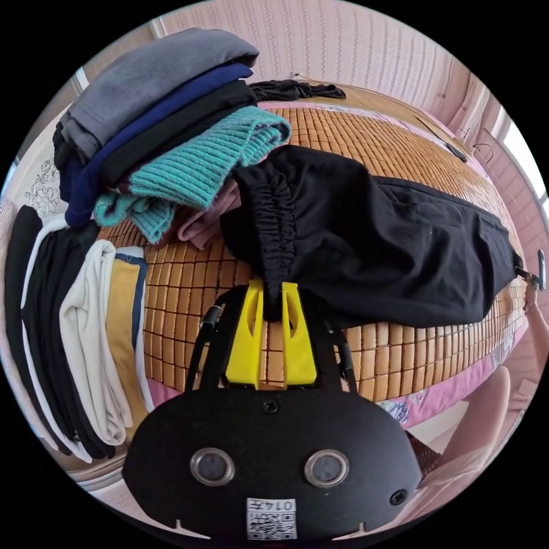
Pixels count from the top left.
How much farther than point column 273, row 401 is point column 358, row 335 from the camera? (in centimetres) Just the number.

13.8

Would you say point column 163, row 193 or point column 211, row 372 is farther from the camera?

point column 163, row 193

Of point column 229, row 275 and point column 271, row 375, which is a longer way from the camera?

point column 229, row 275

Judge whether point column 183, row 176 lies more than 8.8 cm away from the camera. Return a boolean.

true

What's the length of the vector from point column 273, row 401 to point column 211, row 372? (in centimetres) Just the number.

3.0

